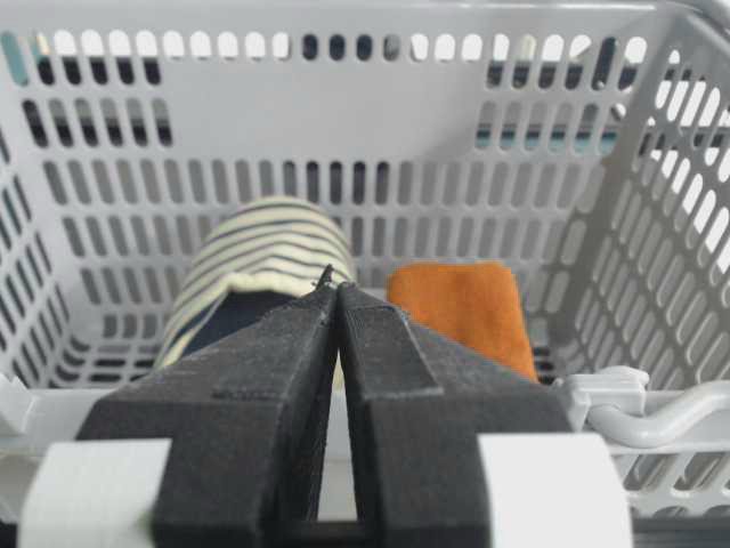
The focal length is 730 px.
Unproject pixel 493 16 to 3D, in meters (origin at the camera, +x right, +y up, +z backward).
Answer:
(0.084, 0.150, -0.431)

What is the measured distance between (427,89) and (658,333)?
0.211 m

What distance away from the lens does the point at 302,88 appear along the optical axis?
1.574 ft

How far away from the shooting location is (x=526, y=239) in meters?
0.564

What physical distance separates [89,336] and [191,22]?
27.6cm

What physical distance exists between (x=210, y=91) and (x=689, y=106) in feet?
0.964

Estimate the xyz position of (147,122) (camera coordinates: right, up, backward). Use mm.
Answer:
(-140, 100, -496)

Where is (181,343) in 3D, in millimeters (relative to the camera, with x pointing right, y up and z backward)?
(-93, -40, -398)

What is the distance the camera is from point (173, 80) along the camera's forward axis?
47.5 cm

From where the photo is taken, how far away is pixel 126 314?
1.941ft

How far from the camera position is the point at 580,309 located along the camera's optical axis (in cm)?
55.6

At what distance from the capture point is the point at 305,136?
0.501m

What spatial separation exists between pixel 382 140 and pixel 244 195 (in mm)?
112

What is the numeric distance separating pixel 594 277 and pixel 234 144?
0.277 m

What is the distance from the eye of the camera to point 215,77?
47.4cm

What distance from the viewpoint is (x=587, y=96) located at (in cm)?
47.5

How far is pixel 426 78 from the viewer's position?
0.475 meters

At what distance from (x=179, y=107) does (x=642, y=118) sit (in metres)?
0.302
